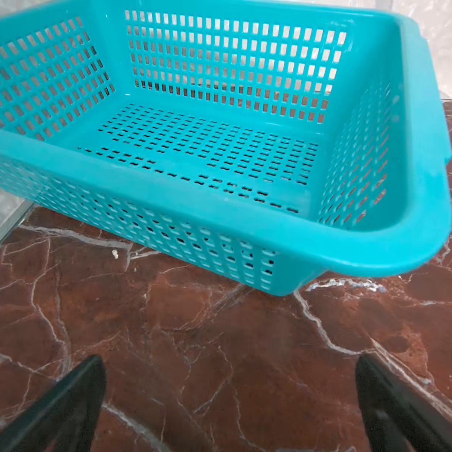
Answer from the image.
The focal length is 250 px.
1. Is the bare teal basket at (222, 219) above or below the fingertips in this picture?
Above.
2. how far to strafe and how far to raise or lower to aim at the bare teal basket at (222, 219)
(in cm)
Left by 0.1 centimetres, up by 5.3 centimetres.
